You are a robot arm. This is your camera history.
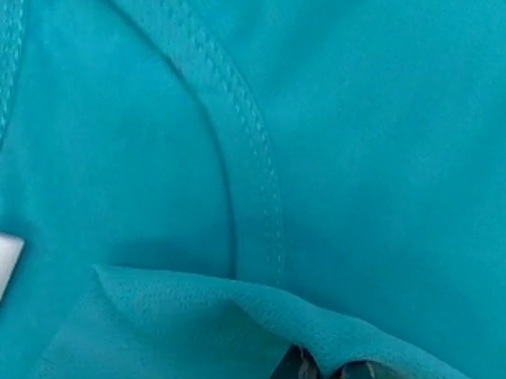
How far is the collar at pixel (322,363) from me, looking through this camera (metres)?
0.117 m
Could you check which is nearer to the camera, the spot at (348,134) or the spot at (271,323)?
the spot at (271,323)
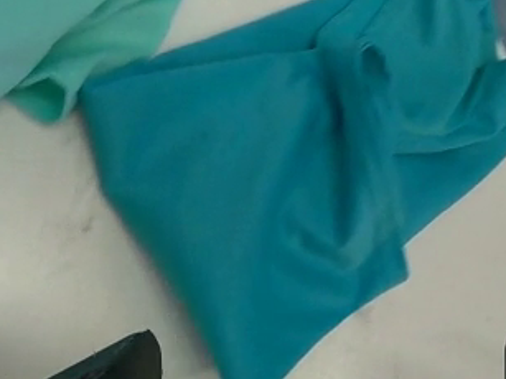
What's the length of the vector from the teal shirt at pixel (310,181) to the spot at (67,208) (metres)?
0.138 m
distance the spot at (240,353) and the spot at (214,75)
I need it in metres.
0.154 m
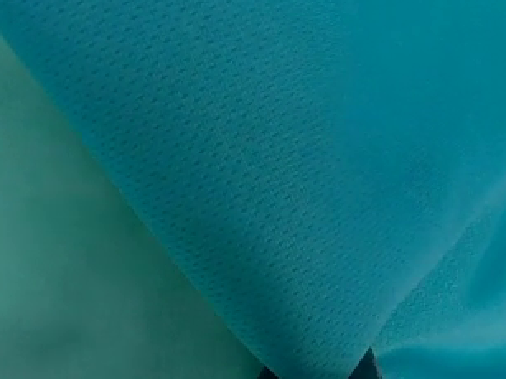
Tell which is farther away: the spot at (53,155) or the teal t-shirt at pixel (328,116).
the spot at (53,155)
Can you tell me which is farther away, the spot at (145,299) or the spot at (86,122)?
the spot at (145,299)
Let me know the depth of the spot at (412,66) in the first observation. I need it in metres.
0.187 m
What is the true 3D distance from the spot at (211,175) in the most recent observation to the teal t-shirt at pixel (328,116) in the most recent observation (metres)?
0.030 m
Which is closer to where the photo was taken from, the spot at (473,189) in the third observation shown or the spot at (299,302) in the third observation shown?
the spot at (299,302) in the third observation shown
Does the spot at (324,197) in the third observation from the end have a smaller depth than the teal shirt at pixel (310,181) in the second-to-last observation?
yes
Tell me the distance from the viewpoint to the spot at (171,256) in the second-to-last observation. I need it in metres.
0.343 m
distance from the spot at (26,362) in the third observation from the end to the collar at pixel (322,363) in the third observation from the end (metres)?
0.091 m
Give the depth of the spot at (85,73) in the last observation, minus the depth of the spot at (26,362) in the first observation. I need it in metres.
-0.047 m
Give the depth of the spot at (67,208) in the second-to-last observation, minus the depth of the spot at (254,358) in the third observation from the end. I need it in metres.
0.174 m
